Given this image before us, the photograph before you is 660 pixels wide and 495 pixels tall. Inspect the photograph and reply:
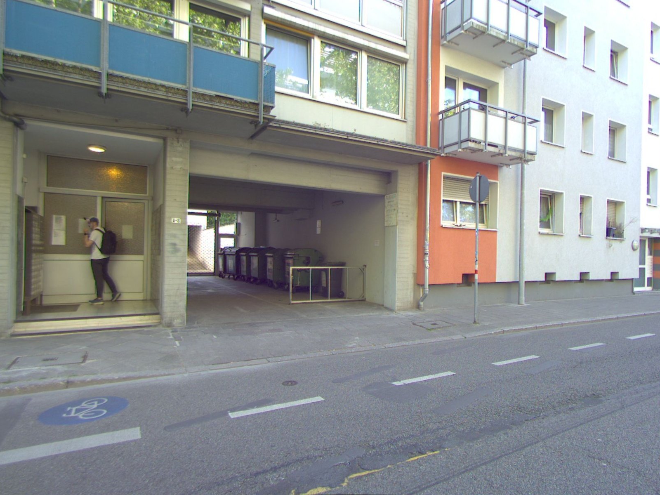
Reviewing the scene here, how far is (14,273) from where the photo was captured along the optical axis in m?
7.08

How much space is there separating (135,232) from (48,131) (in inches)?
111

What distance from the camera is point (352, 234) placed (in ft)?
39.6

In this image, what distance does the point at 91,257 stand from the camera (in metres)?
8.76

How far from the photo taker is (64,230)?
29.7 feet

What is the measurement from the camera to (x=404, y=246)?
33.2 ft

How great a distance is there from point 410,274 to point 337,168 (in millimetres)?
3149

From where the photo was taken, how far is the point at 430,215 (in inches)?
405

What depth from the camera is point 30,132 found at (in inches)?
298

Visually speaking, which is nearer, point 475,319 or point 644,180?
point 475,319

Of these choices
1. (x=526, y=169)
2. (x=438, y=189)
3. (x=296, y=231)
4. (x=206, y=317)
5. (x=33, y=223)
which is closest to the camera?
(x=206, y=317)

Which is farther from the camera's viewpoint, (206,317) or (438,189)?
(438,189)

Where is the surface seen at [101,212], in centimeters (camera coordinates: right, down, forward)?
(-513, -76, 946)

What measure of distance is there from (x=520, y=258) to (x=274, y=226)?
1039 centimetres

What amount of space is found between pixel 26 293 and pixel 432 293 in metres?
8.61

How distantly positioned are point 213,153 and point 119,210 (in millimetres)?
2850

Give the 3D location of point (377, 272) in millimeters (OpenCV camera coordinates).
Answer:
(1285, 660, 10923)

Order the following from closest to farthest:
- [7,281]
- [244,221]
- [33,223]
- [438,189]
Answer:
[7,281], [33,223], [438,189], [244,221]

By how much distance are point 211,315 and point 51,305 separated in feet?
10.2

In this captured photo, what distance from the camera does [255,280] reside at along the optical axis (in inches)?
643

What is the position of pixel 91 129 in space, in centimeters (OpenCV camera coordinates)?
(-413, -196, 730)

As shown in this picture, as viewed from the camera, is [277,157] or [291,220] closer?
[277,157]

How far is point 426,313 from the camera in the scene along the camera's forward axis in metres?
9.42
